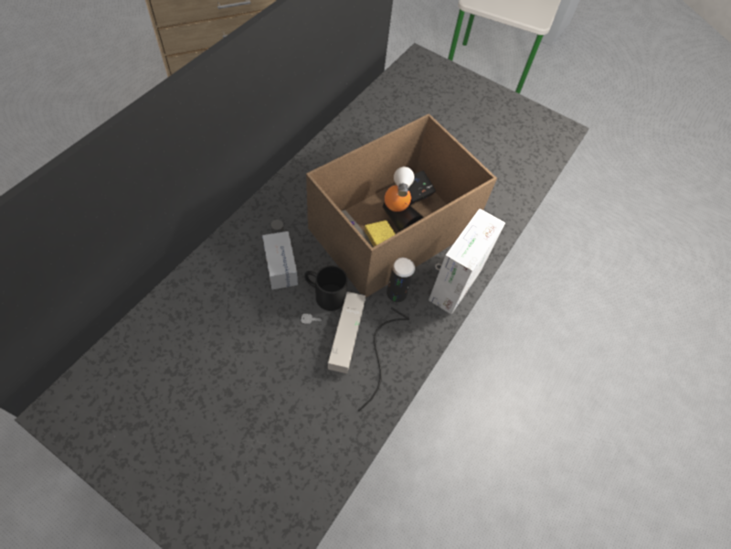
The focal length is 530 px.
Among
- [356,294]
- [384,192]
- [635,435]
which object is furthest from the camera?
[635,435]

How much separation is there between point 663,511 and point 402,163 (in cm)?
148.5

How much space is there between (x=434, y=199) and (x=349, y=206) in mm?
248

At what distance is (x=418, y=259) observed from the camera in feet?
4.49

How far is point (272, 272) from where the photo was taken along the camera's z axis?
127.9cm

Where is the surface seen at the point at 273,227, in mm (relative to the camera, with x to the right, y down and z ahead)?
(-240, -123, 1383)

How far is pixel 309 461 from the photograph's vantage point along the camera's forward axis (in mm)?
1126

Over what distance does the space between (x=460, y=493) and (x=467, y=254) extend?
1.00m

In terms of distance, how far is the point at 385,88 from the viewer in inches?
68.66

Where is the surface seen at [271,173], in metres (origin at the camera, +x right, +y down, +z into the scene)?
(-0.308, -0.332, 1.740)

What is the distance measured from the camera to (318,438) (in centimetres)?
115.2

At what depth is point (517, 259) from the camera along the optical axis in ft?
7.54

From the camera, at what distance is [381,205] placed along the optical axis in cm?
148.9

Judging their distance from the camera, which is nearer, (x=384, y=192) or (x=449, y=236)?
(x=449, y=236)

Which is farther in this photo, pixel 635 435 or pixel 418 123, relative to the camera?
pixel 635 435

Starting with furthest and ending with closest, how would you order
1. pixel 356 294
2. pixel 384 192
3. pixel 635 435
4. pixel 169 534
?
pixel 635 435 > pixel 384 192 > pixel 356 294 > pixel 169 534

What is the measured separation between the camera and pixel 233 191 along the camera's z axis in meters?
1.60

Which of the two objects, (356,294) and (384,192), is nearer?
(356,294)

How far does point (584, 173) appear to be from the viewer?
2.59 meters

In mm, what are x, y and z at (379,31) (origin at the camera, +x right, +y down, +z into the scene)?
(50, -852, 1857)

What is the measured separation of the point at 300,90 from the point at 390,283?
721mm

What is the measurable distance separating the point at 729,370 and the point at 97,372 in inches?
88.57

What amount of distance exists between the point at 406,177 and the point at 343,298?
0.34 metres
